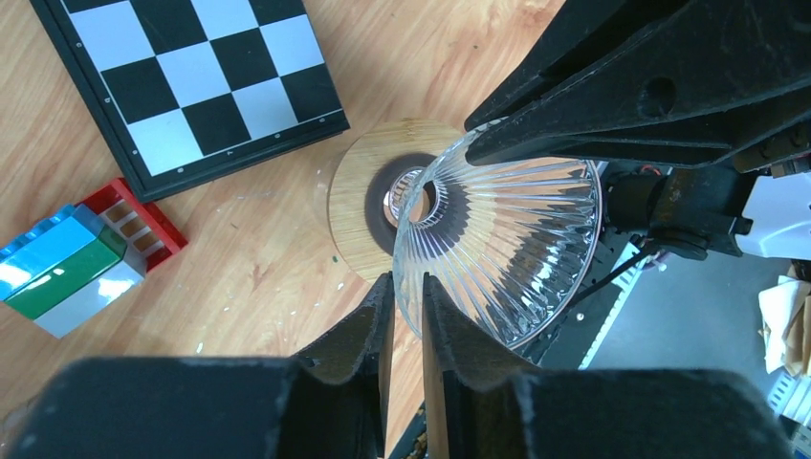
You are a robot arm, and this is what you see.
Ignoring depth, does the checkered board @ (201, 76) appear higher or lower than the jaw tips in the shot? higher
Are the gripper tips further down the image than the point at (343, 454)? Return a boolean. false
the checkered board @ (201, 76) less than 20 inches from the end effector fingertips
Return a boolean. true
